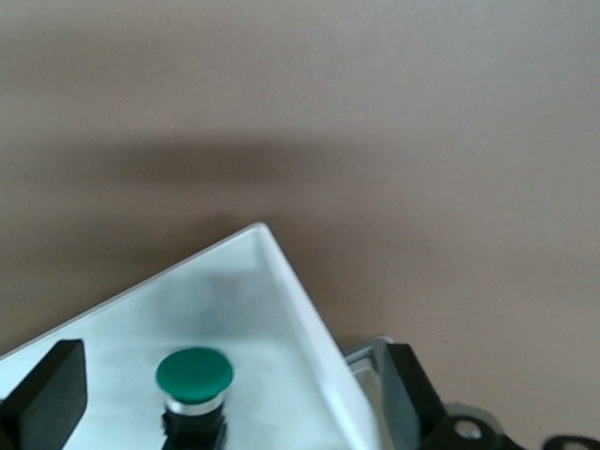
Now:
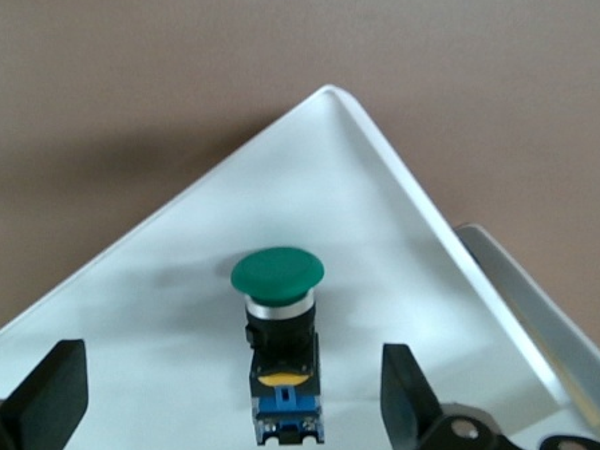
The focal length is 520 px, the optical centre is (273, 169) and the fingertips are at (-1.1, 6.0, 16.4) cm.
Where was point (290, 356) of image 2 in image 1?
[195, 445]
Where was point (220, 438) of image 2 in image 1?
out of view
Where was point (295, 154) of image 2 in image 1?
[223, 273]
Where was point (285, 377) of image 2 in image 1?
out of view
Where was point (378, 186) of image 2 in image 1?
[287, 311]
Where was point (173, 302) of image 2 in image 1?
[109, 379]
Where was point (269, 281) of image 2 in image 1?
[186, 382]
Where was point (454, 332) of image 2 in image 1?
[329, 437]
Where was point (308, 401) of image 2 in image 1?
out of view
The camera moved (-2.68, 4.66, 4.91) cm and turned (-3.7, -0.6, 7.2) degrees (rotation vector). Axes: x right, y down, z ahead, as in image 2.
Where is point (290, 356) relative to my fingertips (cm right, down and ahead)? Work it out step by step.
Same point in image 1: (195, 445)
Lens distortion: small
With the camera's turn undone = (195, 445) rotated by (3.7, 0.6, -7.2) degrees = (235, 410)
Parallax in x = 235 - 290 = -55 px
Pixels from centre = 235 - 273 = -38 px
Depth = (focal length · move right - pixels from centre · move ahead) / parallax = (520 · (-2.68) - (-38) · 4.91) / (-55) = (-1393.6 - (-186.58)) / (-55) = -1207.02 / (-55) = 21.9 cm
Right of the camera = (x - centre x) · depth / focal length = (290 - 273) · 21.9 / 520 = 0.7 cm
Down from the camera = (y - centre y) · depth / focal length = (356 - 169) · 21.9 / 520 = 7.9 cm
From the fingertips = (right, down, depth) - fingertips = (0.7, 7.9, 21.9) - (-1.1, 6.0, 16.4) = (1.8, 1.9, 5.5) cm
If I closed now, would that point be between the fingertips? no
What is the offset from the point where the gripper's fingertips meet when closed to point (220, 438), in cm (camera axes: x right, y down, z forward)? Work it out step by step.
Same point in image 1: out of view, so can't triangulate
Estimated depth ≈ 28.2 cm
Right of the camera = (x - centre x) · depth / focal length = (220 - 273) · 28.2 / 520 = -2.9 cm
Down from the camera = (y - centre y) · depth / focal length = (438 - 169) · 28.2 / 520 = 14.6 cm
From the fingertips = (right, down, depth) - fingertips = (-2.9, 14.6, 28.2) - (-1.1, 6.0, 16.4) = (-1.8, 8.6, 11.8) cm
If I closed now, would that point be between the fingertips? no
